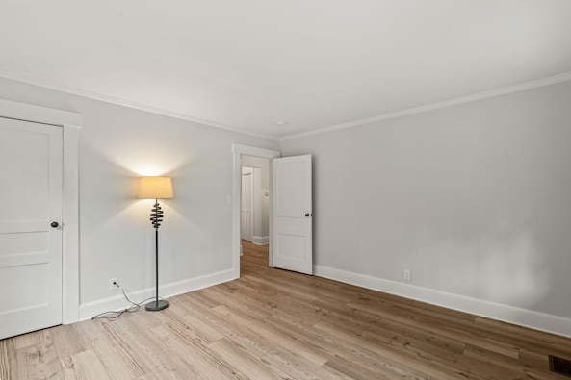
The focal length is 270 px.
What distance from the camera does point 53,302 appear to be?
2.68 metres

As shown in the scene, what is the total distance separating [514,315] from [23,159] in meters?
5.12

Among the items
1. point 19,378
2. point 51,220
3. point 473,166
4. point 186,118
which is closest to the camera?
point 19,378

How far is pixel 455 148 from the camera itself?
130 inches

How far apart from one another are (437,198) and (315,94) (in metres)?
1.97

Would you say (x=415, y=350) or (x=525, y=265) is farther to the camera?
(x=525, y=265)

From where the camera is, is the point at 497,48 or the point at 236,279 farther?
the point at 236,279

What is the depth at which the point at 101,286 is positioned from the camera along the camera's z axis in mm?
2979

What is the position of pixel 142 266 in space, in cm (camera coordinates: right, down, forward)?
(-177, 95, 332)

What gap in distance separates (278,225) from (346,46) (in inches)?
134

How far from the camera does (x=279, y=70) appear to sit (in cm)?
246

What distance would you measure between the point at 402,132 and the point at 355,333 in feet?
8.41

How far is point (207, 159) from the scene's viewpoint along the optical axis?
13.2 ft

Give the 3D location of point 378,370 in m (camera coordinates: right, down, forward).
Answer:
(0.70, 1.37, 2.10)

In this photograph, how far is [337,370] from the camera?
2.08 meters

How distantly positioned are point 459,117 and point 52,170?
4460 mm

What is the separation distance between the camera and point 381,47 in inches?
83.3

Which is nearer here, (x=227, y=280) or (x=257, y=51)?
(x=257, y=51)

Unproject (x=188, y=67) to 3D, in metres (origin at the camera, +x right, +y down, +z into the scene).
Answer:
(-0.85, -1.07, 2.37)

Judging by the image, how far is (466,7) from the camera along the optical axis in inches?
66.6

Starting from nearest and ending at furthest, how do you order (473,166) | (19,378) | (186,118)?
(19,378) → (473,166) → (186,118)

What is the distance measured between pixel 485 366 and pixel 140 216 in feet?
12.1

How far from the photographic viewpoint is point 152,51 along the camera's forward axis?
2105mm
